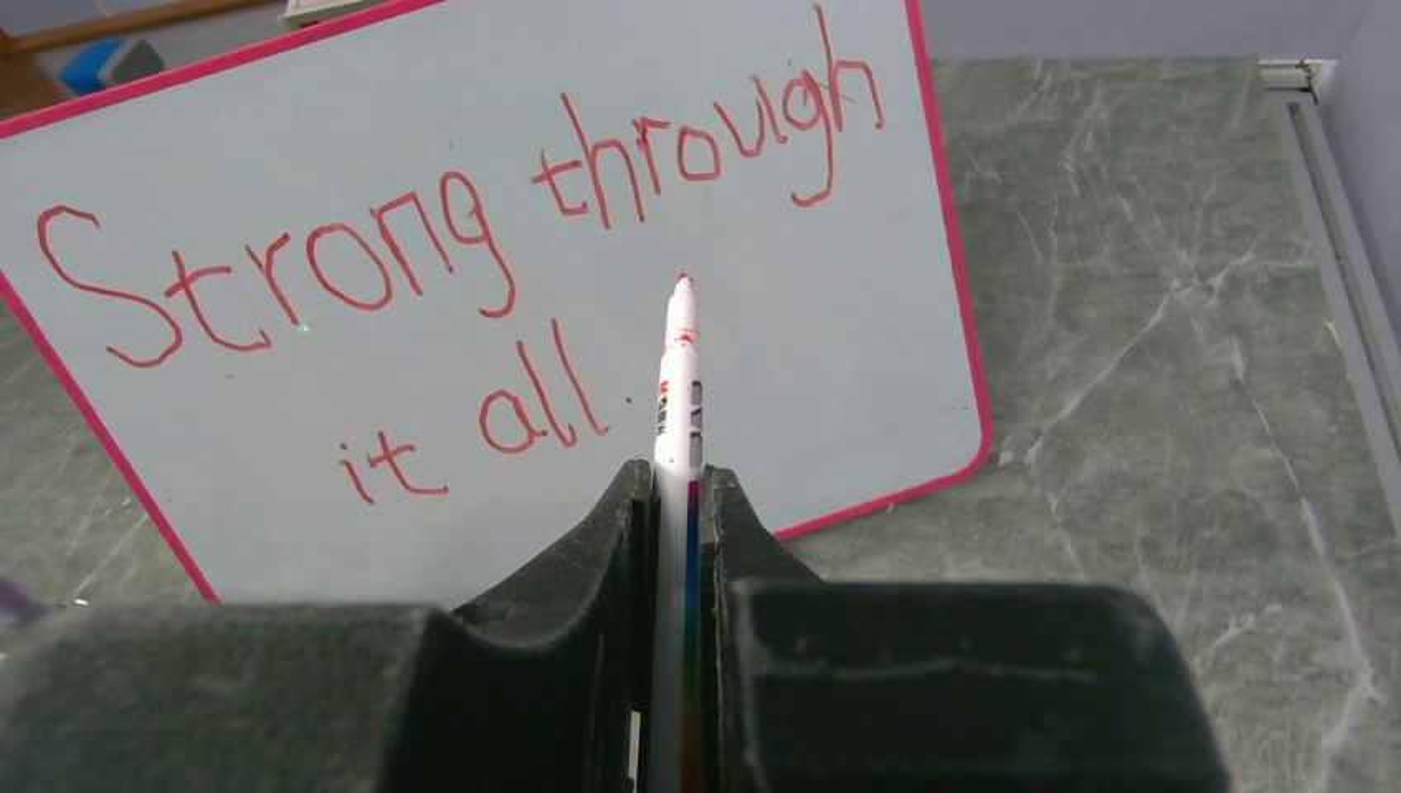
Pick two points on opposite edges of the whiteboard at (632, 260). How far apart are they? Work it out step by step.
Physical size ≈ 41.8 cm
Edge pixels: (62, 378), (949, 195)
Size in pixels = √((949 − 62)² + (378 − 195)²) = 906 px
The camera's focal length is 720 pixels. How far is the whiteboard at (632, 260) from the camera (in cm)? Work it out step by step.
Depth = focal length × physical size ÷ size in pixels = 720 × 41.8 ÷ 906 = 33.2 cm
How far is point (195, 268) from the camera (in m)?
0.31
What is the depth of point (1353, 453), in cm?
39.7
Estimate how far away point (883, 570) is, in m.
0.40
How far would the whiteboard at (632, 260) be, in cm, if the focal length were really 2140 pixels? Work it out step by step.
Depth = focal length × physical size ÷ size in pixels = 2140 × 41.8 ÷ 906 = 98.7 cm
